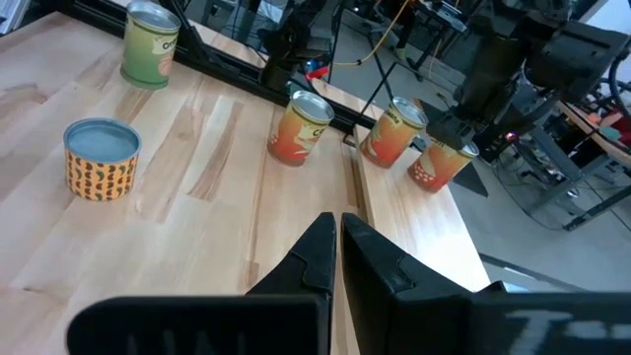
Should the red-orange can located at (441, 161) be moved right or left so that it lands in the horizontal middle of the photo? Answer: Left.
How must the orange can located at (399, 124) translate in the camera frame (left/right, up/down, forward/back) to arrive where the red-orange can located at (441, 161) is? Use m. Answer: Right 0.077 m, then down 0.054 m, then forward 0.034 m.
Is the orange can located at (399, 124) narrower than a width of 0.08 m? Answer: Yes.
